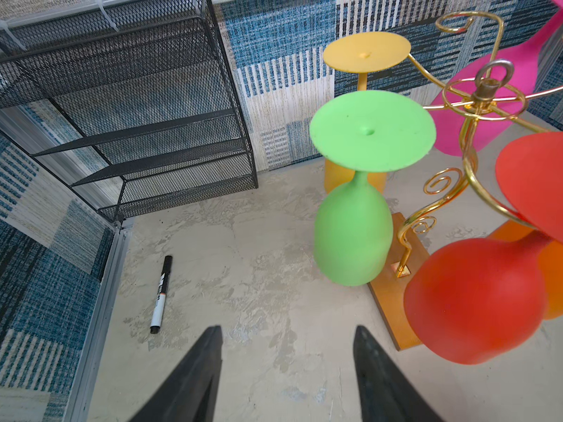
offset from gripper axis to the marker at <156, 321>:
23 cm to the left, 28 cm down.
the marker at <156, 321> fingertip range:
43 cm.
